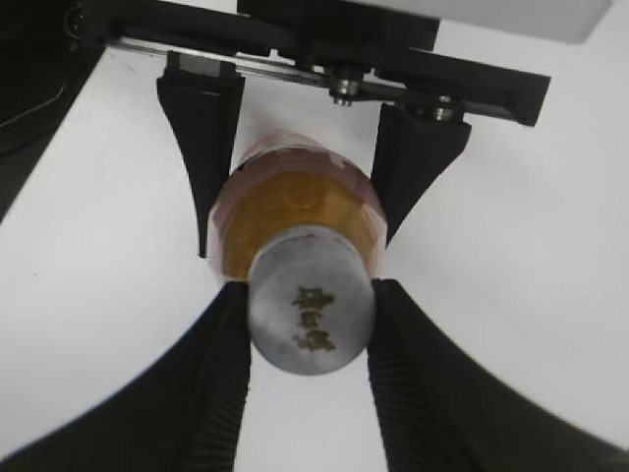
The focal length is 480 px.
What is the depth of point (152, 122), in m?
0.294
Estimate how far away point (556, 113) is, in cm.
34.0
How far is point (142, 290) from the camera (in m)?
0.311
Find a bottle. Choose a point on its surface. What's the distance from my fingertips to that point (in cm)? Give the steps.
Where the fingertips would meet: at (312, 319), depth ≈ 12.1 cm
Bottle: at (298, 228), depth ≈ 11.1 cm
Forward = object depth − fingertip depth = 11.1 − 12.1 = -1.0 cm
Right of the fingertips ≈ -0.3 cm
Down from the fingertips ≈ -2.3 cm
Straight-line distance = √(forward² + right² + down²) = √((-1.0)² + (-0.3)² + (-2.3)²) = 2.5 cm
